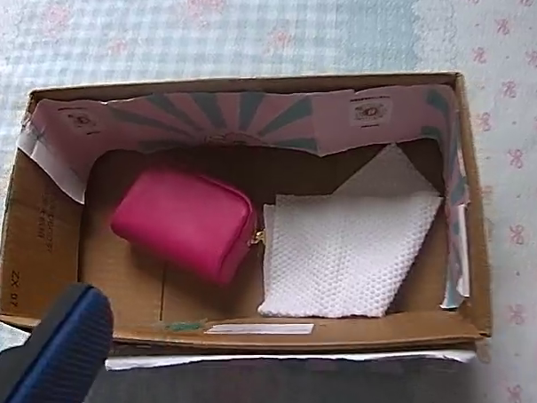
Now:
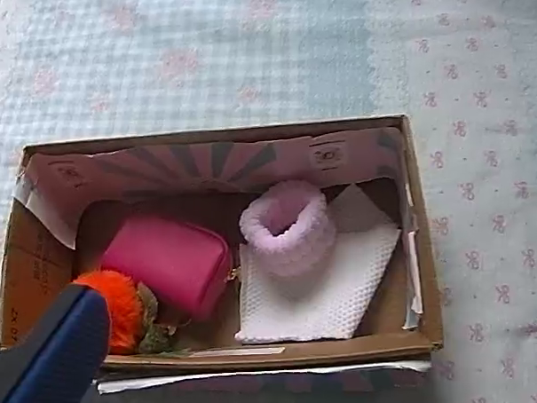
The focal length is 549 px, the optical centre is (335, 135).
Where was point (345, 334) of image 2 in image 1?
[378, 311]
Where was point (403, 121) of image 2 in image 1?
[457, 79]
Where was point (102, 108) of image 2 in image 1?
[119, 49]
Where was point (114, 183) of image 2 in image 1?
[129, 132]
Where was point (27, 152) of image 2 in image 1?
[35, 97]
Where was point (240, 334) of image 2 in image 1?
[264, 307]
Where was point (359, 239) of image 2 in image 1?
[397, 205]
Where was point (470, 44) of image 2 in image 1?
out of view
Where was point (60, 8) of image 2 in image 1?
out of view
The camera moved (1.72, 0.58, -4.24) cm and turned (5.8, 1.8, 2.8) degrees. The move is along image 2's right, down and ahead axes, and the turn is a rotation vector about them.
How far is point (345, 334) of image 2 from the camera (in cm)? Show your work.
In image 1: (378, 311)
Lens distortion: too large to triangulate
Estimated depth ≈ 38.0 cm
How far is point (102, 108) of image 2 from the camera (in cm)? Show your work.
In image 1: (119, 49)
Lens distortion: too large to triangulate
Estimated depth ≈ 53.3 cm
